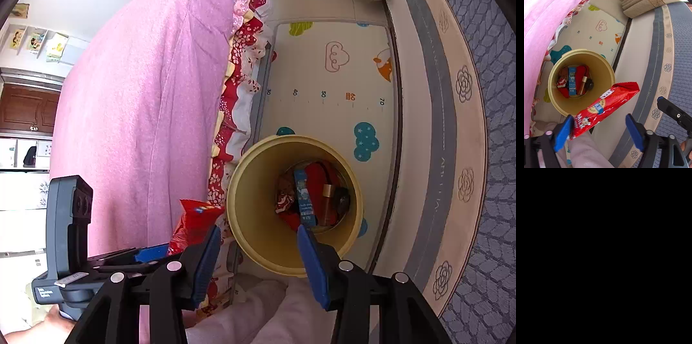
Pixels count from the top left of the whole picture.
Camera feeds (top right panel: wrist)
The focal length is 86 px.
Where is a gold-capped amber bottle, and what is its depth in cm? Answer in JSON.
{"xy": [583, 85], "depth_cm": 53.1}
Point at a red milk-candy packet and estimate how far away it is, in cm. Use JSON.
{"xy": [606, 107], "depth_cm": 10.4}
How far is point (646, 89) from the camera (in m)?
0.341
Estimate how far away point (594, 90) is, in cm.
53.9
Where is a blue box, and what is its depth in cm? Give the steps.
Pixel: (572, 82)
Edges: (572, 66), (572, 95)
Apparent span = 95 - 66 = 29 px
Physical span ≈ 17.8 cm
Distance = focal length · physical span / apparent span = 86 · 17.8 / 29 = 52.8 cm
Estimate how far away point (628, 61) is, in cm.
53.8
